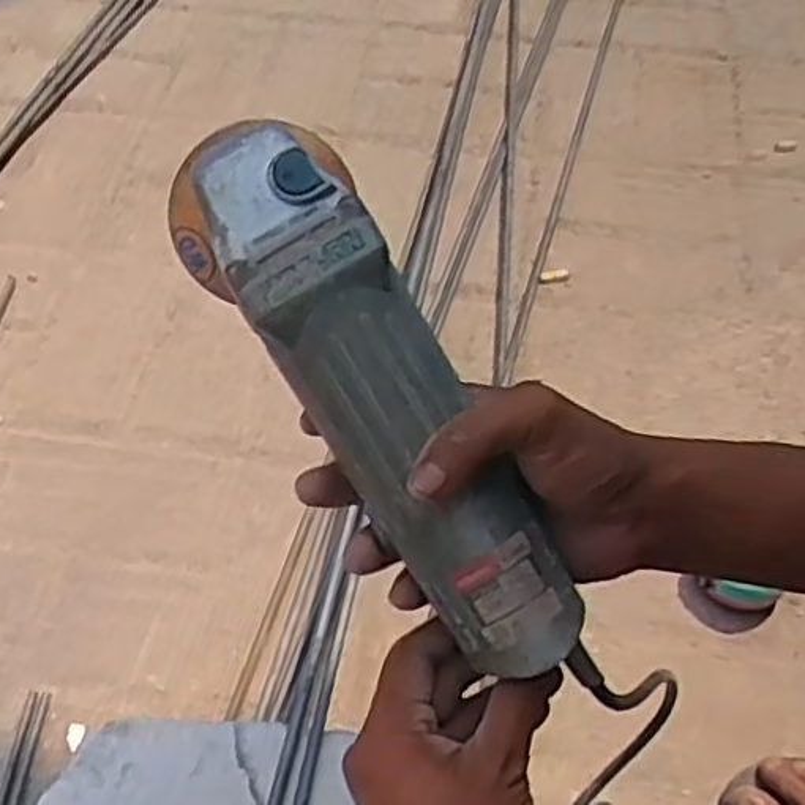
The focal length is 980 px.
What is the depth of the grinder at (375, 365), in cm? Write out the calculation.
Edge pixels: (206, 139), (576, 654)
Real size ≈ 26.9 cm
Apparent size = sqrt((576 - 206)^2 + (654 - 139)^2) = 634 px
Depth = focal length * real size / apparent size = 980 * 26.9 / 634 = 41.6 cm
